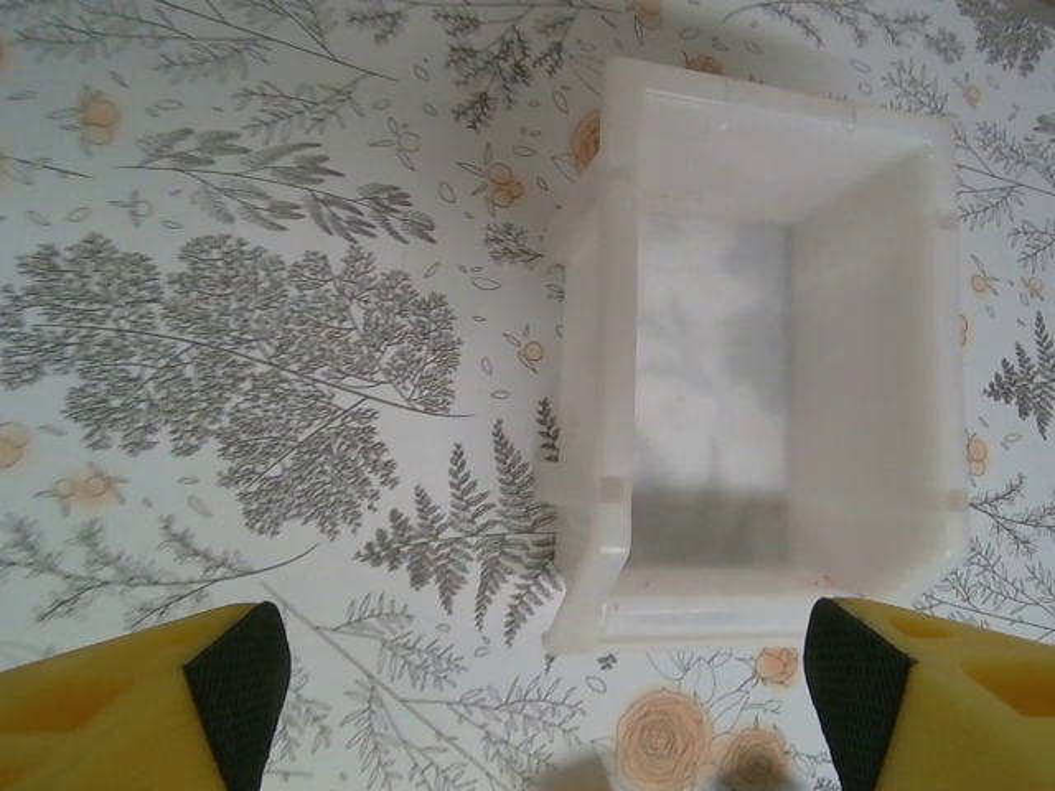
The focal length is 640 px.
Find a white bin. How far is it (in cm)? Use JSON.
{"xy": [760, 411], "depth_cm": 27.0}
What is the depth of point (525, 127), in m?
0.259
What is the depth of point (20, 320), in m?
0.213
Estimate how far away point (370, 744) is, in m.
0.224
